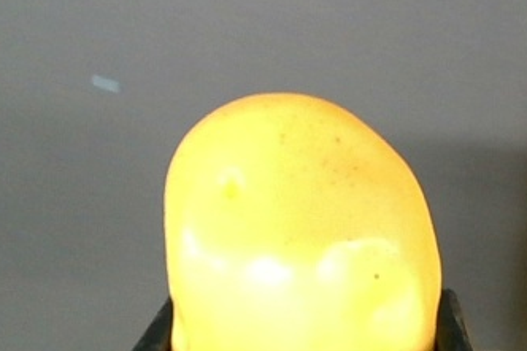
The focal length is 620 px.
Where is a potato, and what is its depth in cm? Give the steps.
Pixel: (297, 219)
Opposite edges: (169, 291), (440, 291)
Apparent size = 440 - 169 = 271 px
Actual size ~ 5.8 cm
Distance = focal length * actual size / apparent size = 620 * 5.8 / 271 = 13.3 cm
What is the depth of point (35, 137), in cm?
34.8
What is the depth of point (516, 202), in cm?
35.0
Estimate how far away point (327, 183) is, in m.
0.129
